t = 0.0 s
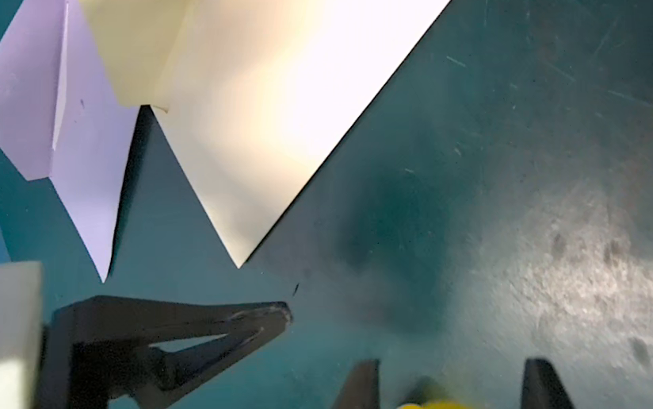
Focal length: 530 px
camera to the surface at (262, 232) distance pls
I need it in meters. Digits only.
0.304

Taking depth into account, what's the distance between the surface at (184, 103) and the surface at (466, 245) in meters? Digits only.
0.192

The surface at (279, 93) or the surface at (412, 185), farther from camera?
surface at (279, 93)

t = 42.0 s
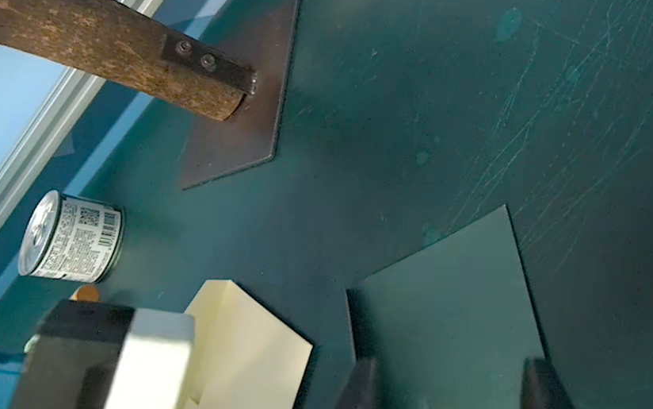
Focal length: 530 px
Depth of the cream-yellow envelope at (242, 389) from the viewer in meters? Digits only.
0.384

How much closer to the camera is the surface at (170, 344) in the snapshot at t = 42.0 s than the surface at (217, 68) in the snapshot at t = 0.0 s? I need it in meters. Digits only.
0.086

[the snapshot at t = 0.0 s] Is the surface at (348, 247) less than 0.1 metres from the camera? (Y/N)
N

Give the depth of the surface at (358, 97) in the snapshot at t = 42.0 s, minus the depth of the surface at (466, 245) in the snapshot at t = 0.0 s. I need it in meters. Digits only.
0.166

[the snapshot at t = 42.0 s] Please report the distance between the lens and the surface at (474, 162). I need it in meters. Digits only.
0.278

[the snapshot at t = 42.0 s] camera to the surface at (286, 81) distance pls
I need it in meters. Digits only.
0.443

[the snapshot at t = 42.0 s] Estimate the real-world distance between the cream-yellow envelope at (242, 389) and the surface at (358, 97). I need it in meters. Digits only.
0.189

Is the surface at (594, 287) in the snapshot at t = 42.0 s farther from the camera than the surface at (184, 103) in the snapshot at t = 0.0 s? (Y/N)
N

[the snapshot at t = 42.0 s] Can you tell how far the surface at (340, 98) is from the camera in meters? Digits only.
0.383

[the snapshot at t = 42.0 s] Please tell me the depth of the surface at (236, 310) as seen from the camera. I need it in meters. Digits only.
0.412

